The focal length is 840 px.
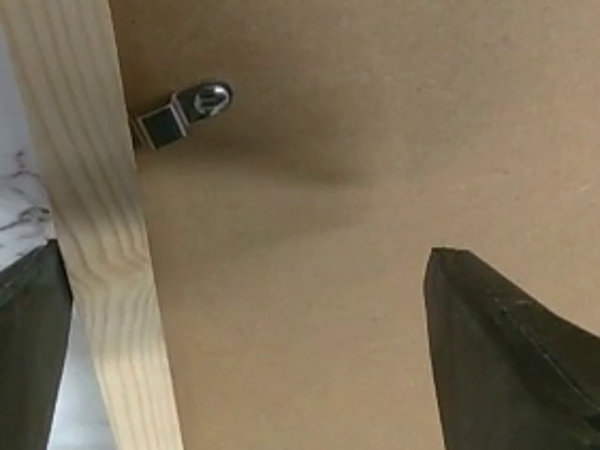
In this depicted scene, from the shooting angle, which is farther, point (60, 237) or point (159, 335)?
point (159, 335)

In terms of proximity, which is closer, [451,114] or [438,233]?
[451,114]

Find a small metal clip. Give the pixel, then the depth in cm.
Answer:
(184, 111), 14.5 cm

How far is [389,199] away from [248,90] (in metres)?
0.043

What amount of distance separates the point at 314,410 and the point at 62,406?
0.063 m

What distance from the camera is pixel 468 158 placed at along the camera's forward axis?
0.172 m

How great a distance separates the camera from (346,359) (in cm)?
20.6

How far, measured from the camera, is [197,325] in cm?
18.3

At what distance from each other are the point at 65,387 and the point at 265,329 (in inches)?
2.11

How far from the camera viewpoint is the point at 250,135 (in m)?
0.152

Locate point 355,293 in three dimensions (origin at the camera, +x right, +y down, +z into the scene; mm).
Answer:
(12, 15, 190)

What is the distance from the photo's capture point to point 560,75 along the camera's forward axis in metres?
0.163

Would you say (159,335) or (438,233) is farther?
(438,233)

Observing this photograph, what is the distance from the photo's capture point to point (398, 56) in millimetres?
149

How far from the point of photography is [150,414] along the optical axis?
17.9 cm

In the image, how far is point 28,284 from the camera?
12.0cm

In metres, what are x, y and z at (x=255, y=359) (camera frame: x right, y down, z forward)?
(-0.010, 0.031, 0.196)

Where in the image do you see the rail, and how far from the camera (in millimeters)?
(45, 26), 113 millimeters
